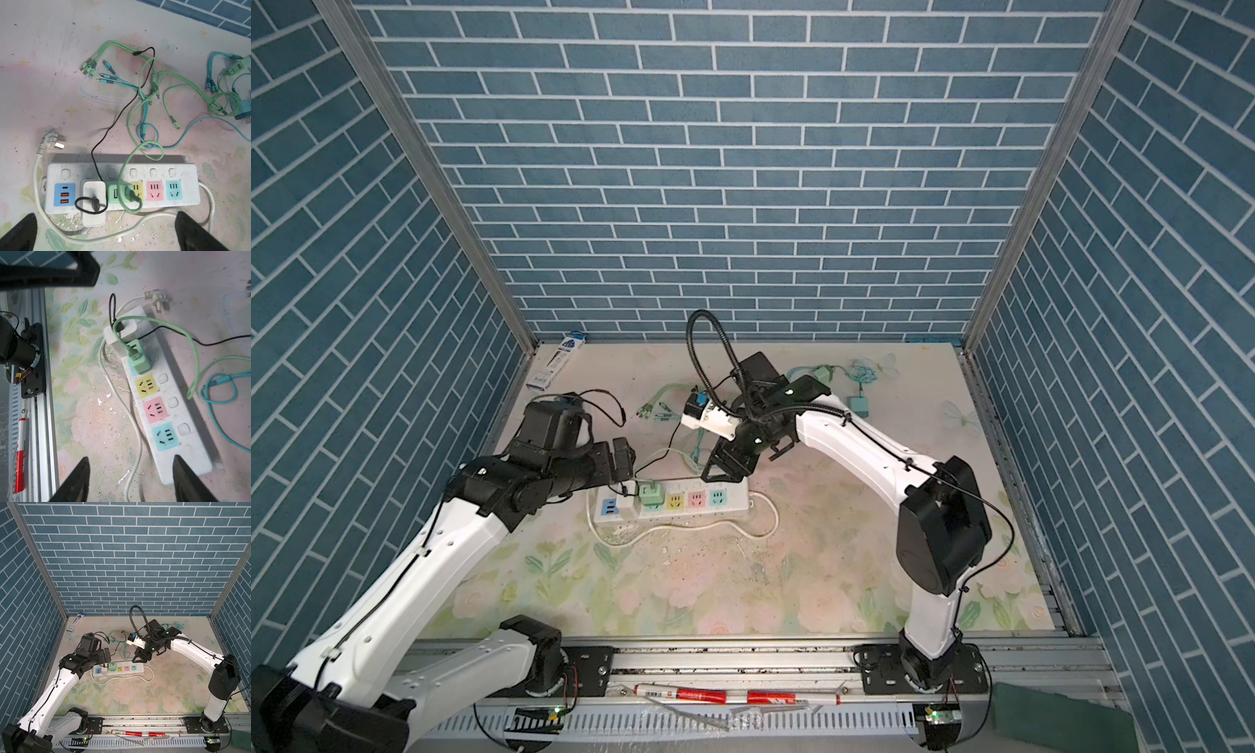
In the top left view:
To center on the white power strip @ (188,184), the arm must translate right.
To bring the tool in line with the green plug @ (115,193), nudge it right.
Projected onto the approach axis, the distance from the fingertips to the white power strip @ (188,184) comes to 15.4 cm.
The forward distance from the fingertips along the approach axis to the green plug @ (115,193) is 9.3 cm.
